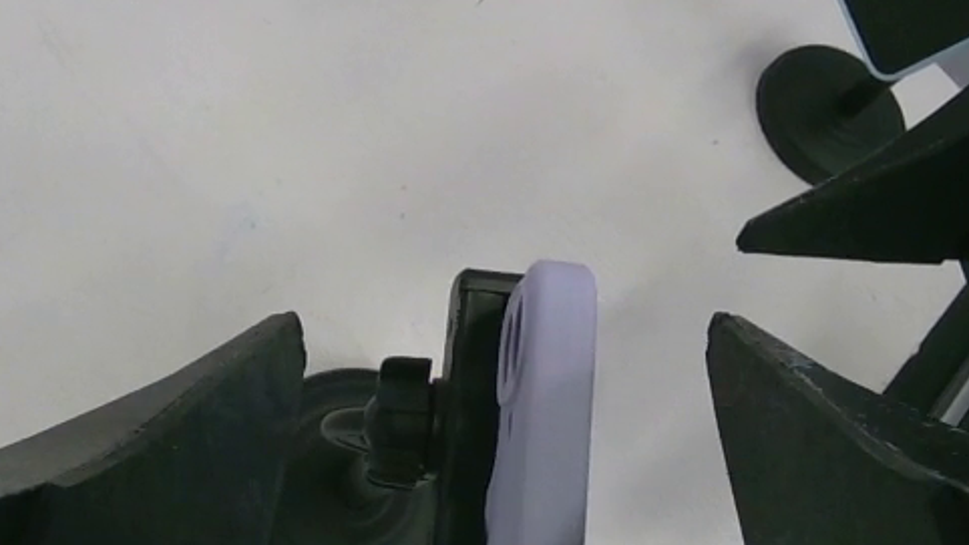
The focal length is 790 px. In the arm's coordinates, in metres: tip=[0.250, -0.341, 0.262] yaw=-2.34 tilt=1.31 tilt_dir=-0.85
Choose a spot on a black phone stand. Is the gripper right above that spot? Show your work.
Black phone stand: pixel (346, 523)
Spot straight below the gripper: (504, 332)
Gap right in the picture ≈ -0.005 m
Gap up in the picture ≈ -0.018 m
Picture right, in the arm's axes = (cos(yaw), sin(yaw)) = (cos(-2.34), sin(-2.34)) = (-0.696, -0.718)
Picture up, in the arm's axes = (-sin(yaw), cos(yaw)) = (0.718, -0.696)
Move = gap right * picture right + gap up * picture up = -0.005 * (-0.696, -0.718) + (-0.018) * (0.718, -0.696) = (-0.009, 0.016) m
New position = tip + move = (0.250, -0.341) + (-0.009, 0.016) = (0.241, -0.325) m
Length of the move = sqrt((-0.009)^2 + 0.016^2) = 0.018 m
Lined up (within 0.02 m)? 0.018 < 0.02, so yes
